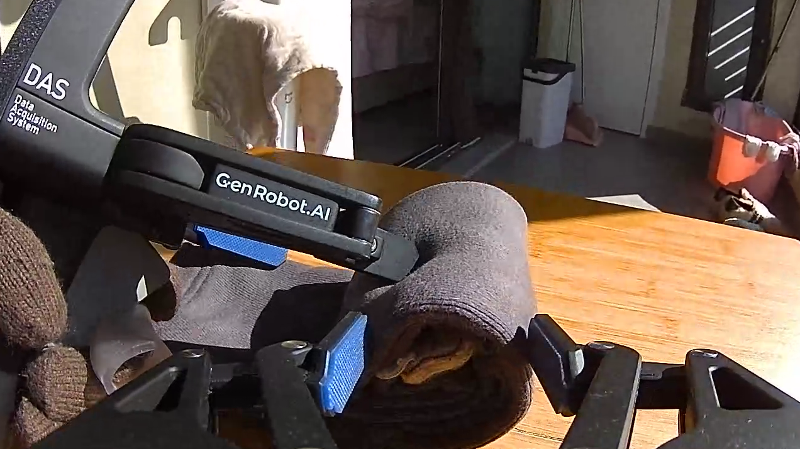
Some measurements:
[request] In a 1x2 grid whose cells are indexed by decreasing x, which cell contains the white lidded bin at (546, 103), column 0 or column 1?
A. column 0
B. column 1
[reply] A
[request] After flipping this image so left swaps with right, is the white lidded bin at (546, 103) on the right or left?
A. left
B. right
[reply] A
